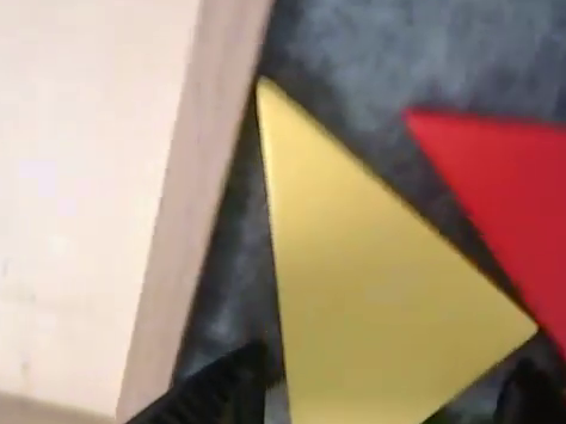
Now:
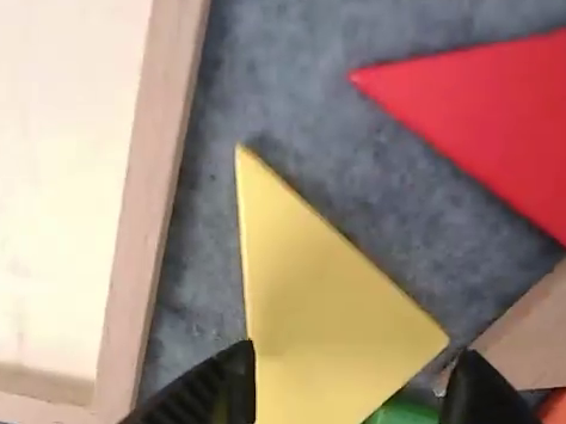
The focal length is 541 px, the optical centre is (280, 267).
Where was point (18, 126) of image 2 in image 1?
[25, 126]
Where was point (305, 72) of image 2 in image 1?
[393, 77]
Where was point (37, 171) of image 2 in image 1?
[48, 182]
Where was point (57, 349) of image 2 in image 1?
[69, 381]
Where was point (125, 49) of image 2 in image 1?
[166, 38]
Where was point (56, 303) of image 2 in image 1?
[69, 333]
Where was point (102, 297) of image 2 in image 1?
[122, 330]
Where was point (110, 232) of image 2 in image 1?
[136, 258]
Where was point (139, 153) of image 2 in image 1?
[177, 172]
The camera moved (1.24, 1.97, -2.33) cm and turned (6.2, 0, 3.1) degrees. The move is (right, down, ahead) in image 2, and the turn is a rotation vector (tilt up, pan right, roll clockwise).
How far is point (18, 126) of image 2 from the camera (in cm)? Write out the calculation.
Same point in image 1: (25, 126)
Lens distortion: small
Corrected for the turn = (25, 126) rotated by (-6.2, 0, -3.1) degrees = (25, 201)
Shift in y = 201 - 126 = 75 px
Pixels from centre = 201 - 267 = -66 px
Depth = (focal length * move down - pixels from centre * move ahead) / shift = (541 * 1.97 - (-66) * (-2.33)) / 75 = (1065.77 - 153.78) / 75 = 911.99 / 75 = 12.2 cm
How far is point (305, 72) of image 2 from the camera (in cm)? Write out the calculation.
Same point in image 1: (393, 77)
Lens distortion: small
Corrected for the turn = (393, 77) rotated by (-6.2, 0, -3.1) degrees = (381, 135)
Shift in x = 381 - 305 = 76 px
Pixels from centre = 381 - 280 = 101 px
Depth = (focal length * move right - pixels from centre * move ahead) / shift = (541 * 1.24 - 101 * (-2.33)) / 76 = (670.84 - (-235.33)) / 76 = 906.17 / 76 = 11.9 cm
